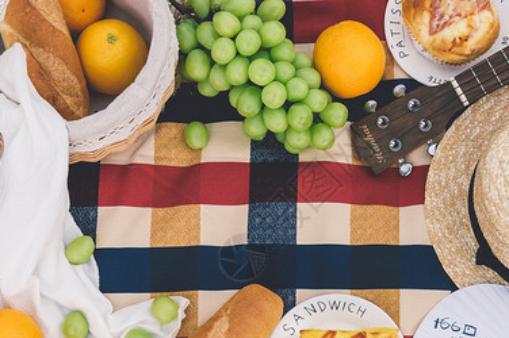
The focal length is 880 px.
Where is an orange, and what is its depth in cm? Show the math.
Location: (349, 58)
Endpoints: (340, 23), (358, 95)
Apparent span = sqrt((358 - 340)**2 + (95 - 23)**2) = 74 px
Real span ~ 7.8 cm
Distance = focal length * real span / apparent span = 880 * 7.8 / 74 = 92.8 cm
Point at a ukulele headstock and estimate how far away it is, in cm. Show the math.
Location: (404, 125)
Endpoints: (358, 153), (455, 93)
Apparent span = sqrt((455 - 358)**2 + (153 - 93)**2) = 114 px
Real span ~ 12.6 cm
Distance = focal length * real span / apparent span = 880 * 12.6 / 114 = 97.3 cm
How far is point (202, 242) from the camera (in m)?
0.99
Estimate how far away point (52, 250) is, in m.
0.93
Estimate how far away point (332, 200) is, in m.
0.99
